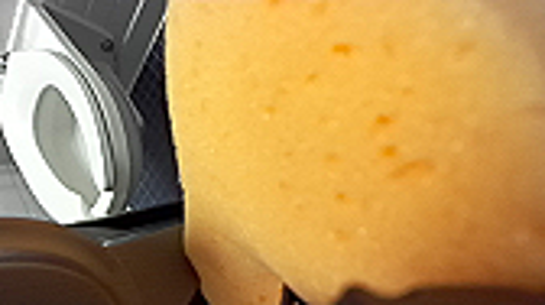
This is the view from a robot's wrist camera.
Q1. So how far away from us is the point at 147,183 in this picture?
A1. 117.9 cm

